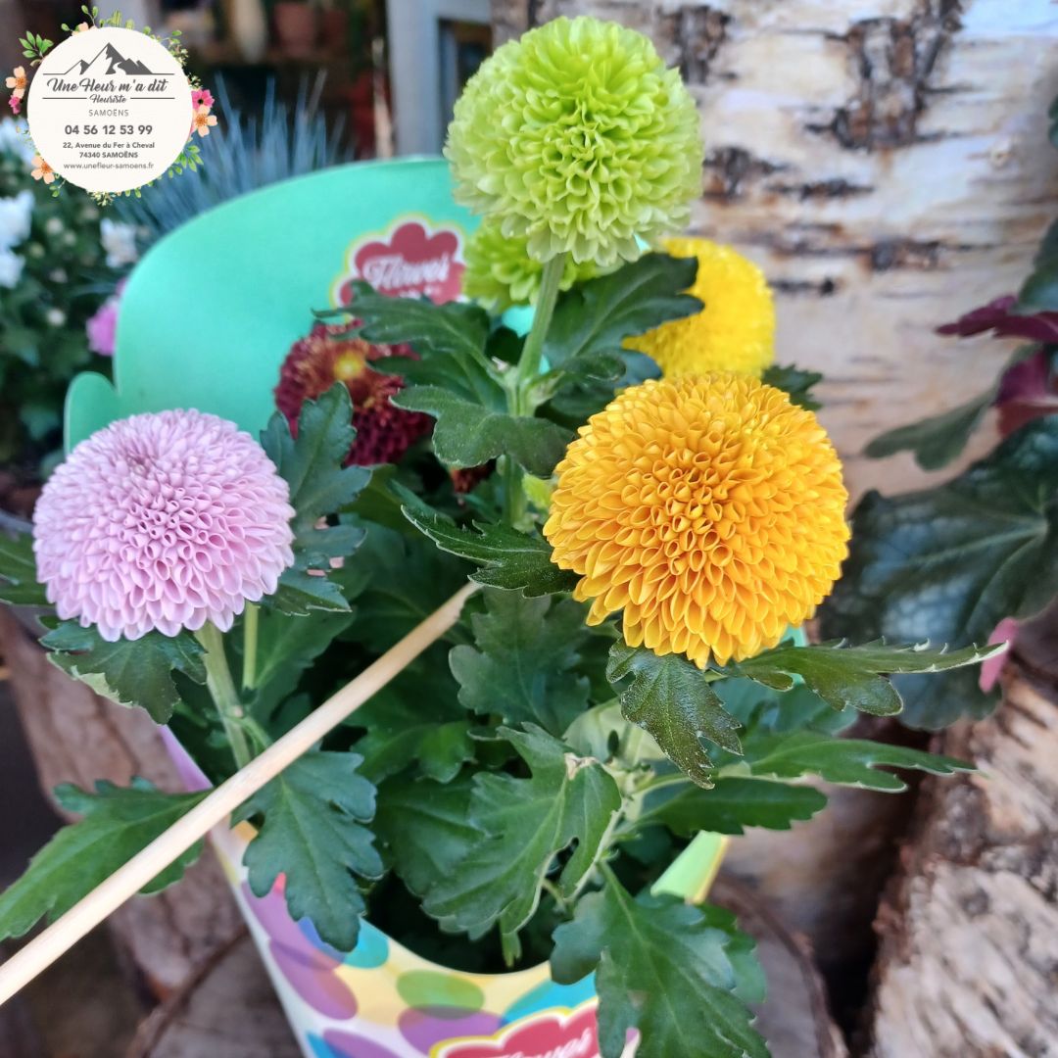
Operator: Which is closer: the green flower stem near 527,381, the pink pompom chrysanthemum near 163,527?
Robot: I'd say the pink pompom chrysanthemum.
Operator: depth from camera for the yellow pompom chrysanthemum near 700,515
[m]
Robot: It's about 0.301 m away.
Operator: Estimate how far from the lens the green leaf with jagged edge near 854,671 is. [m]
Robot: The green leaf with jagged edge near 854,671 sits about 0.308 m away.
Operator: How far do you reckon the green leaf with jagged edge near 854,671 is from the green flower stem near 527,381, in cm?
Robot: Estimated: 12.2 cm.
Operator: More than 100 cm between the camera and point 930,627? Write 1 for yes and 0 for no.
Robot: 0
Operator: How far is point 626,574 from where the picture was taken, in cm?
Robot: Approximately 30.6 cm.
